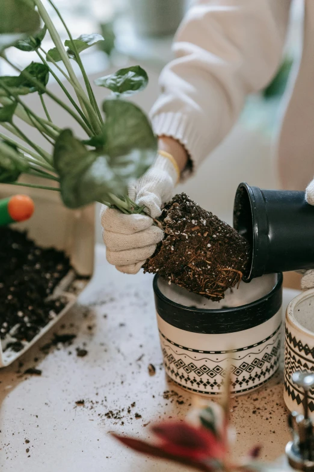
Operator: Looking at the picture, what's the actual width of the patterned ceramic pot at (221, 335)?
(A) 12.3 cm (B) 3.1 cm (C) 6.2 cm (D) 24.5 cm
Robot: A
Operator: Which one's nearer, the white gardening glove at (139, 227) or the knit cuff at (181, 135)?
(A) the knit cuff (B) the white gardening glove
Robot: B
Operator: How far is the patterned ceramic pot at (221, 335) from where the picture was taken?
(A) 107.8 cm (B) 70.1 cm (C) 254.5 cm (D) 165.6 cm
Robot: B
